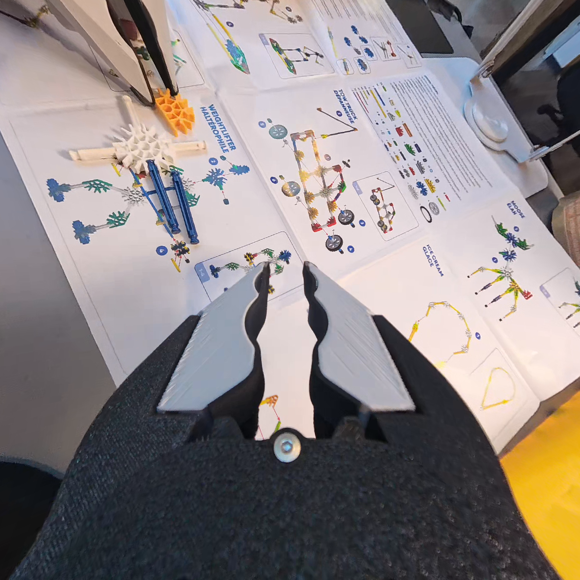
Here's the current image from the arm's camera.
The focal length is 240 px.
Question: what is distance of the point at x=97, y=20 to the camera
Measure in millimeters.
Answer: 140mm

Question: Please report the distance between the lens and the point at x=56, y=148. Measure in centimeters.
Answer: 15.5cm

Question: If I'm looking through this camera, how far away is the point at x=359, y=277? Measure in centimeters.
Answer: 20.7cm

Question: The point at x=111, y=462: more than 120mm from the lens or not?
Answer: No

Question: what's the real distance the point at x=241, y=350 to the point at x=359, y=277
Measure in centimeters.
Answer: 15.2cm

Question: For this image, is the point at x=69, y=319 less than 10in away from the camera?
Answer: Yes

